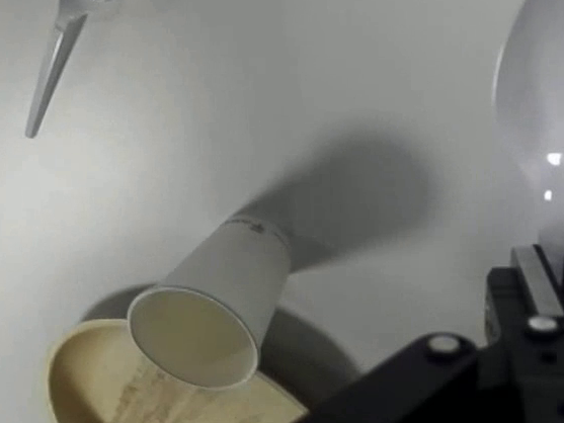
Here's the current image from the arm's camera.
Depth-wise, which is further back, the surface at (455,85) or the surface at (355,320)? The surface at (355,320).
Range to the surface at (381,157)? 0.397 metres.
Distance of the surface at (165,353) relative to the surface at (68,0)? 0.207 metres.
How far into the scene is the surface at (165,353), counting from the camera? 0.427 metres.
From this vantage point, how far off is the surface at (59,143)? 0.479 metres.
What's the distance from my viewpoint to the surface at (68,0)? 0.414 metres.
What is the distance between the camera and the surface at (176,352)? 0.432 metres.
